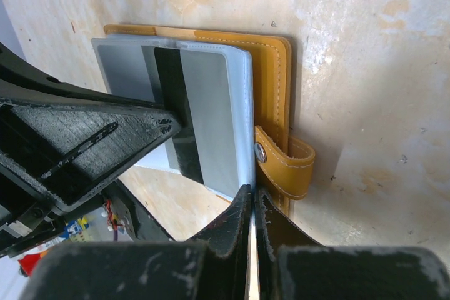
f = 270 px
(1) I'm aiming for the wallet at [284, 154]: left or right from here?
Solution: Right!
